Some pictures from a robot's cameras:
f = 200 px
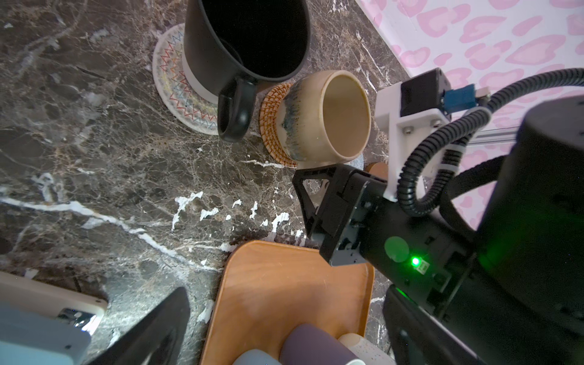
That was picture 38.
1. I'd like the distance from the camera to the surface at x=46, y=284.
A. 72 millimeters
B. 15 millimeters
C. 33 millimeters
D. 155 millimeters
D
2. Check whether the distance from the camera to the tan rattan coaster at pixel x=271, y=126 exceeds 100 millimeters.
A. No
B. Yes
B
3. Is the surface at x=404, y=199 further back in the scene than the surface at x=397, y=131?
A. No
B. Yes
A
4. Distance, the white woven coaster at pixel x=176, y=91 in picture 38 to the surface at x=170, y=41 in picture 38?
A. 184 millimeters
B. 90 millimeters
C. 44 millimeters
C
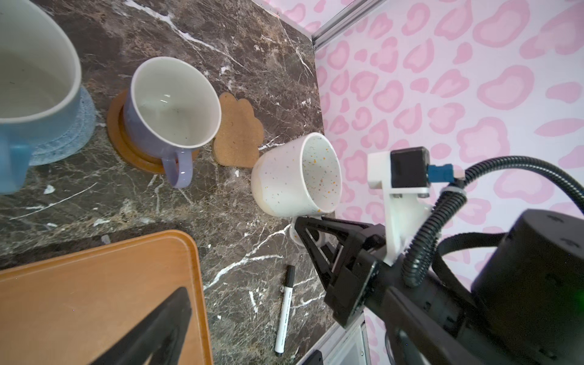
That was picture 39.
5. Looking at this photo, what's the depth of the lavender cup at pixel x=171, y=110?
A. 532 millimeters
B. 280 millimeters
B
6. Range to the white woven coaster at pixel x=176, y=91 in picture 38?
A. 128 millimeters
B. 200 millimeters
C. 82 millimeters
B
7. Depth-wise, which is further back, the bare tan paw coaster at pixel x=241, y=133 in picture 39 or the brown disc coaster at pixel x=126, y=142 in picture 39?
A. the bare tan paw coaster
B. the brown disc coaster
A
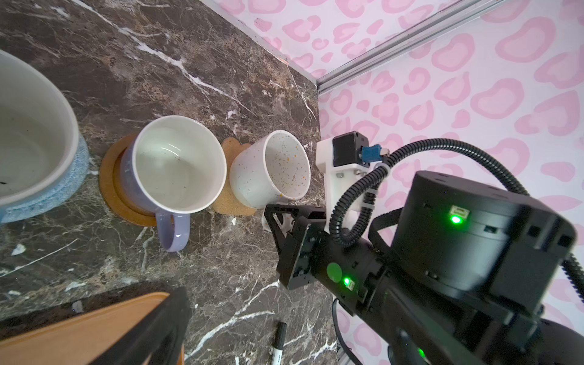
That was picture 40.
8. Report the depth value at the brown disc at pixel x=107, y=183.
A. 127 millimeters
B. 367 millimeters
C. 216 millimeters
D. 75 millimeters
C
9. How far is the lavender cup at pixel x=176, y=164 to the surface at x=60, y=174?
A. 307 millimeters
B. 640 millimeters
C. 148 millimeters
C
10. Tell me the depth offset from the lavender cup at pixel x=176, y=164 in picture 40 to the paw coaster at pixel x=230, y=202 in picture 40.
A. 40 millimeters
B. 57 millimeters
B
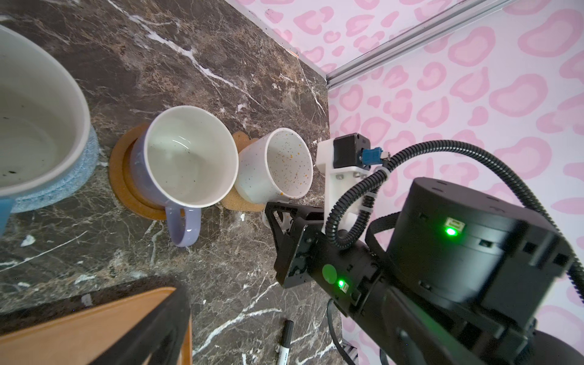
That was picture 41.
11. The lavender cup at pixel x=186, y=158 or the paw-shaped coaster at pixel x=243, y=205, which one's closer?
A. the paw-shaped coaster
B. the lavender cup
B
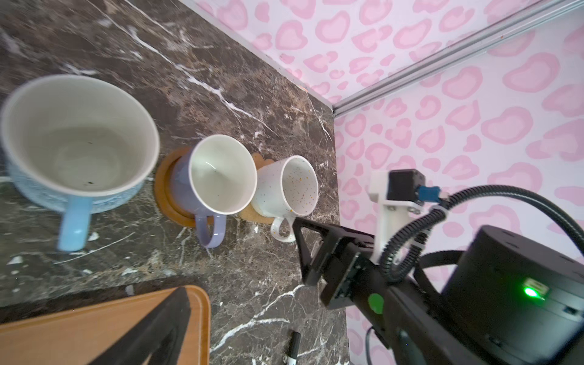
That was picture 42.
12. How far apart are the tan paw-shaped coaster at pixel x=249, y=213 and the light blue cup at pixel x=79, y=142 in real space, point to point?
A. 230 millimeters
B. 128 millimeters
A
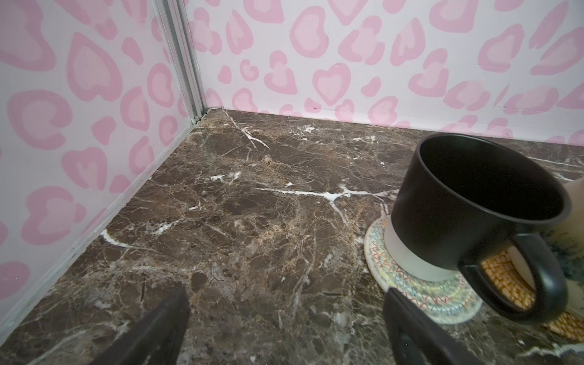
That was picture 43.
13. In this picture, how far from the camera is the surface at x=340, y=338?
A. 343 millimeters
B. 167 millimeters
B
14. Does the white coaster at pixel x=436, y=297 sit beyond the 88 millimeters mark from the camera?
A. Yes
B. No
A
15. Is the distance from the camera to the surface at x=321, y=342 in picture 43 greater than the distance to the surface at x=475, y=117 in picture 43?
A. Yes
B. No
B
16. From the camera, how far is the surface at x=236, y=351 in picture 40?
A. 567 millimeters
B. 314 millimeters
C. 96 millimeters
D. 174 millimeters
B
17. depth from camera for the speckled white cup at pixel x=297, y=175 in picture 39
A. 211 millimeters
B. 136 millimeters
A
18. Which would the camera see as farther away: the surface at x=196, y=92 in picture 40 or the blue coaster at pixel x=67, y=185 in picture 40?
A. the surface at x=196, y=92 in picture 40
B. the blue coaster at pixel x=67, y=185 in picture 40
A
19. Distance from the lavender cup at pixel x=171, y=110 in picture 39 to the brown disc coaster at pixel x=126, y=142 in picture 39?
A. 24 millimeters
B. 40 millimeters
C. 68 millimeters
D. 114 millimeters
C
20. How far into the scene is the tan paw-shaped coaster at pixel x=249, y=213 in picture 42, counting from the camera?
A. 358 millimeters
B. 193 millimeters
A
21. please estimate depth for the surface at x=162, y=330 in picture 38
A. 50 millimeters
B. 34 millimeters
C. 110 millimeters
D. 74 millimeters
D
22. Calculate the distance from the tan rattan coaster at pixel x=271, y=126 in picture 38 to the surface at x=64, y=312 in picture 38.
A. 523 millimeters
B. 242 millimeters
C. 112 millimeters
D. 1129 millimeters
B
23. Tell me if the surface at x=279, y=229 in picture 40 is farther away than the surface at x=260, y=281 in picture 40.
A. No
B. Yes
A
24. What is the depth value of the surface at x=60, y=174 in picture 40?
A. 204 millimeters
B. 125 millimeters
B
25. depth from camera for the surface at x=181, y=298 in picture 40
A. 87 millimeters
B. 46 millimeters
A
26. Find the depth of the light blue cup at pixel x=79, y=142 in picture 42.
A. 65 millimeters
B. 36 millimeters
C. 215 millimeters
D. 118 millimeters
C
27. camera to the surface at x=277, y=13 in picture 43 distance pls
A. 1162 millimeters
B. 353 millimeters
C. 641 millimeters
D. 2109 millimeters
B
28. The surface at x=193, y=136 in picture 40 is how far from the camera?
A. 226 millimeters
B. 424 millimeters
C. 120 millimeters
A
